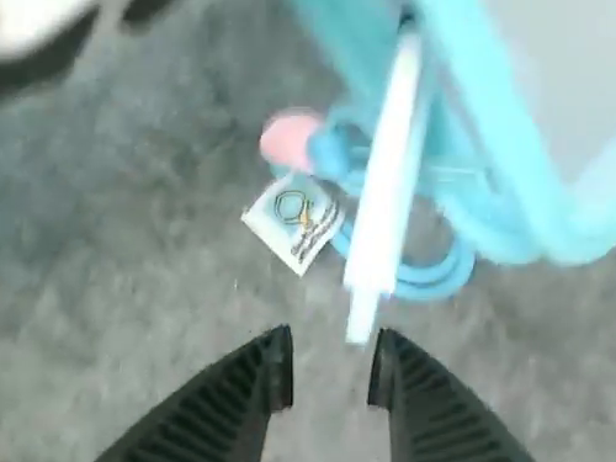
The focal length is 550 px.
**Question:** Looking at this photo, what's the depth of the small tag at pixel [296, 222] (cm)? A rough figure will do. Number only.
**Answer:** 19

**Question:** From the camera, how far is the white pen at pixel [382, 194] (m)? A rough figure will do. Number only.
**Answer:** 0.11

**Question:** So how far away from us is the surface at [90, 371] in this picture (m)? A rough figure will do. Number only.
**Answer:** 0.21

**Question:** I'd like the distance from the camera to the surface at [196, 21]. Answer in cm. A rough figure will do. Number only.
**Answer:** 19

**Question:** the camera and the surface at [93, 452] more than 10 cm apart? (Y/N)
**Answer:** Y

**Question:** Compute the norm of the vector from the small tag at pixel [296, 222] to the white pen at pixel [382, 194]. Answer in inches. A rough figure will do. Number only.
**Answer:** 3

